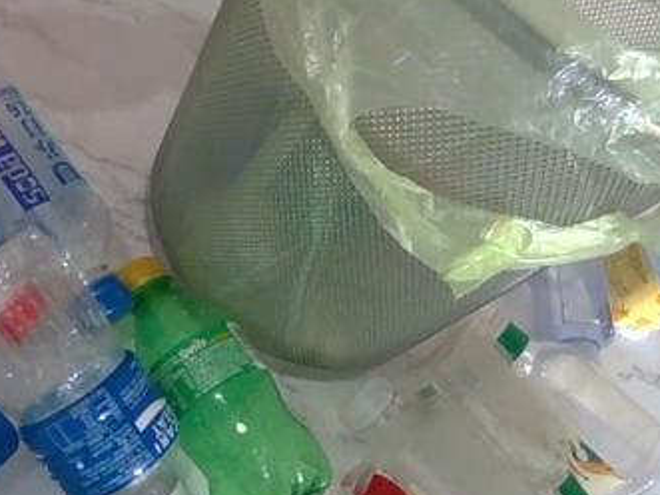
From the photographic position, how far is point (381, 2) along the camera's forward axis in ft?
0.820

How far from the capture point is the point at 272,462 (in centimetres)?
38.2

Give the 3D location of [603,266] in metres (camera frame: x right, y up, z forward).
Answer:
(0.213, -0.015, 0.621)

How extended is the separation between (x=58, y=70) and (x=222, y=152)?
7.63 inches

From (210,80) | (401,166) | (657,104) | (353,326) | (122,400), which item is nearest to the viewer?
(657,104)

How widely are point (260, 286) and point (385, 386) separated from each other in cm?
10.8

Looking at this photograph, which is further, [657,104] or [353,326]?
[353,326]

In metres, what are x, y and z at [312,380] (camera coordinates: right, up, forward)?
(-0.011, -0.081, 0.477)

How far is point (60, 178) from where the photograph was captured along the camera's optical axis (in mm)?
402

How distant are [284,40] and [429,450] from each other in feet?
0.836

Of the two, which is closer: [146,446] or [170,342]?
[146,446]

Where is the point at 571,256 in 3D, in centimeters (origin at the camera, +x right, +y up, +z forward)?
(10.0, -0.4, 33.0)

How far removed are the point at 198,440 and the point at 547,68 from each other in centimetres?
24.8

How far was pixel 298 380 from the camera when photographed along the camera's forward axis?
47.3 cm

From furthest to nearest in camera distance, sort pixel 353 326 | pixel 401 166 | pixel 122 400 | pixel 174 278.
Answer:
pixel 174 278
pixel 353 326
pixel 122 400
pixel 401 166

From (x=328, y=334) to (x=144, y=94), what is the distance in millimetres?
229

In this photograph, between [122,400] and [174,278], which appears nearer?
[122,400]

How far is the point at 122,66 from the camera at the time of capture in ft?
1.775

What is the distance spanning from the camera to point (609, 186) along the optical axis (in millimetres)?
277

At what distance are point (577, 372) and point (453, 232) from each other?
0.258 meters

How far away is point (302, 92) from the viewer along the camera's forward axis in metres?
0.324

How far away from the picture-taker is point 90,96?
513 mm

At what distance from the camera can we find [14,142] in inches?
15.65
